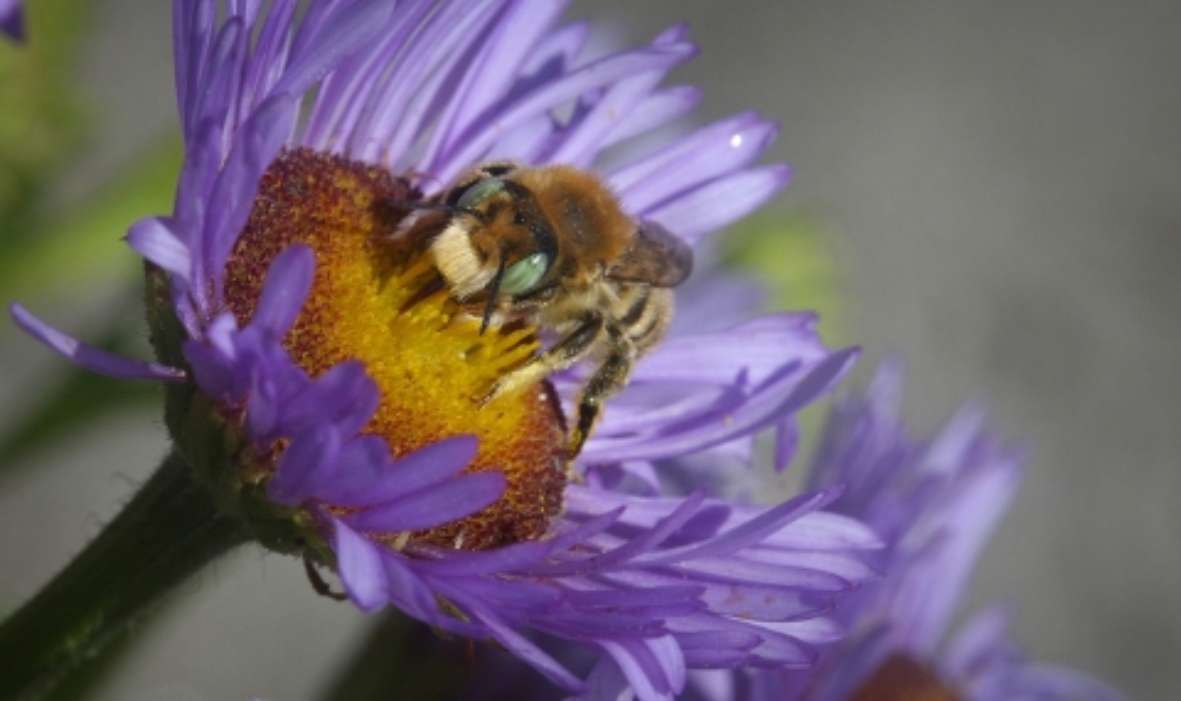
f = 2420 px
depth from camera for the orange flower disc
a) 52 mm b) 80 mm
b)
Depth of the bee from the viewer?
a) 38 mm b) 82 mm c) 17 mm
b)
Depth of point 847,562 from the viewer?
a) 263 mm b) 81 mm c) 45 mm d) 146 mm
b)
camera to the thin purple ray petal at pixel 92,352 distance pls
a) 33 mm b) 48 mm c) 71 mm
c)
What is the depth value of the purple petal at pixel 729,424?
a) 46 mm b) 89 mm c) 171 mm
b)
Along the viewing direction, how far away is point 552,45?
a) 258 mm b) 154 mm c) 434 mm d) 91 mm
d)
I want to know how far point 357,227 is from the camera.
a) 83 mm b) 37 mm c) 55 mm
a)
Camera-to-point 207,507 range?
a) 18 mm b) 37 mm c) 76 mm d) 155 mm
c)
